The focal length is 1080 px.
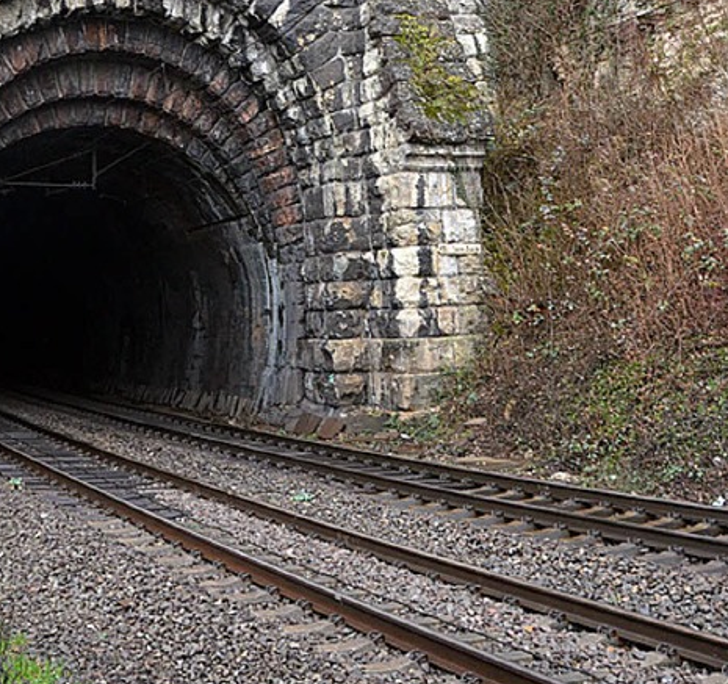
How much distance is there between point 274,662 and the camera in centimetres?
542

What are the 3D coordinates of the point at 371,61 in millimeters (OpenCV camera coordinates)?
(102, -3627, 13903)

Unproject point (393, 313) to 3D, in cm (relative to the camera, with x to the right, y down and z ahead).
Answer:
(37, -36, 1369)

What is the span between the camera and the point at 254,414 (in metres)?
16.2

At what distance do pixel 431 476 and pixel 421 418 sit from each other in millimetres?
2519

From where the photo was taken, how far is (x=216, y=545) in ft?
25.0

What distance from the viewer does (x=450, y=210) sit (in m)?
13.9

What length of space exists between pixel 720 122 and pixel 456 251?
3537 mm

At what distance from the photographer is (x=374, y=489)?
10.4 metres

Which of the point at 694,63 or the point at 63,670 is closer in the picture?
the point at 63,670

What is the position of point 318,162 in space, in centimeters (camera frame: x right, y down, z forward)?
(-61, -243, 1451)

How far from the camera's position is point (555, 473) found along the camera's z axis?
10756 mm

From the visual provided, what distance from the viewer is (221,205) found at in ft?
53.4

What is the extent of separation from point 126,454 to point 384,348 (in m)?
3.47

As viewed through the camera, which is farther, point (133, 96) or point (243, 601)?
point (133, 96)

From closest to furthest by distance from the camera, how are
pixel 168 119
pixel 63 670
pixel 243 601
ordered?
pixel 63 670 < pixel 243 601 < pixel 168 119

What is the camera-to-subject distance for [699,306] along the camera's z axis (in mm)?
10866

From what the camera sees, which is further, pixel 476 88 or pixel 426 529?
pixel 476 88

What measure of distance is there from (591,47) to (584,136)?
7.20 ft

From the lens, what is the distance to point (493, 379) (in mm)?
13026

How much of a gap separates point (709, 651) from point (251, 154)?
1097 centimetres

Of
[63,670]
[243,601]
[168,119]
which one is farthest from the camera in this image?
[168,119]

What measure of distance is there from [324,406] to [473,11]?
18.9 ft
